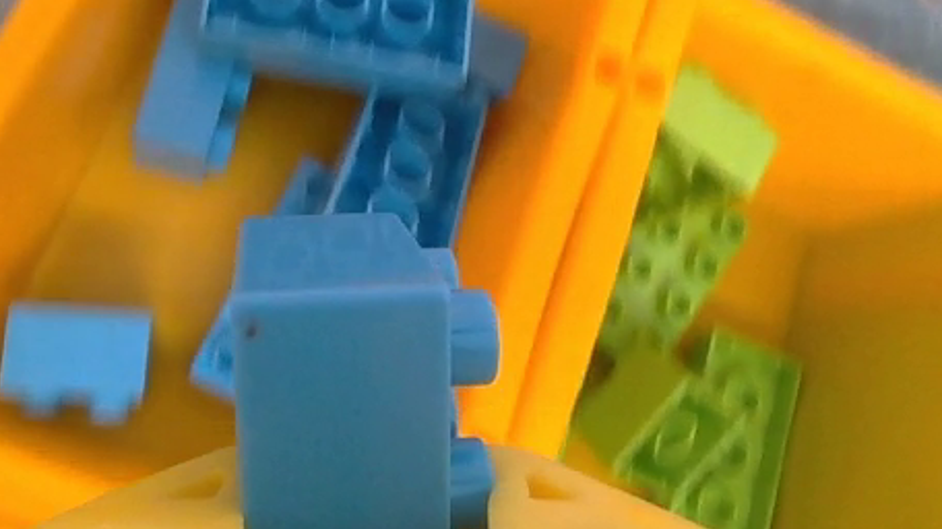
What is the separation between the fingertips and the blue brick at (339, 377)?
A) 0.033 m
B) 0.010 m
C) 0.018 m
A
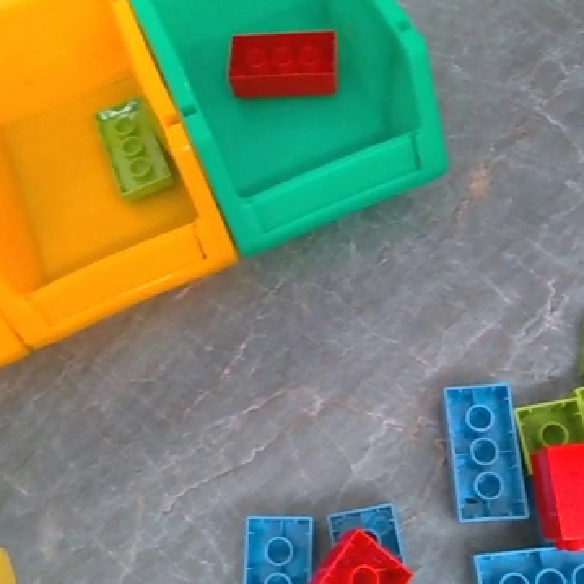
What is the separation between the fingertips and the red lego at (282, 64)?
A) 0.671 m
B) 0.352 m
B
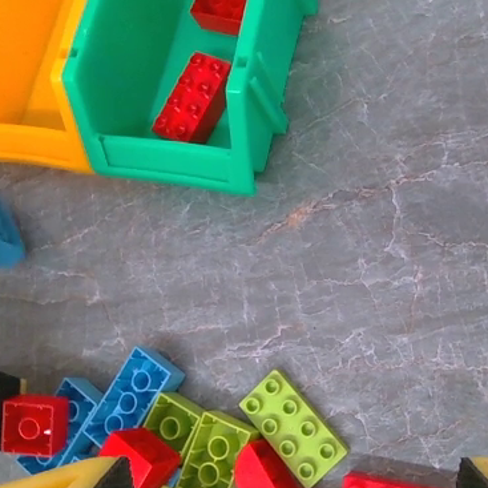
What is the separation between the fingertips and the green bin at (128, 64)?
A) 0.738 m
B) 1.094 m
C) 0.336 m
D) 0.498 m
C
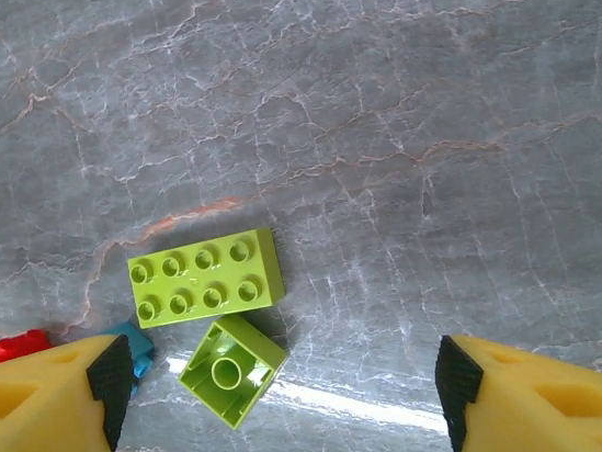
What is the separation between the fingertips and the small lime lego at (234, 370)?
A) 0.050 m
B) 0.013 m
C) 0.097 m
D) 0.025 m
C
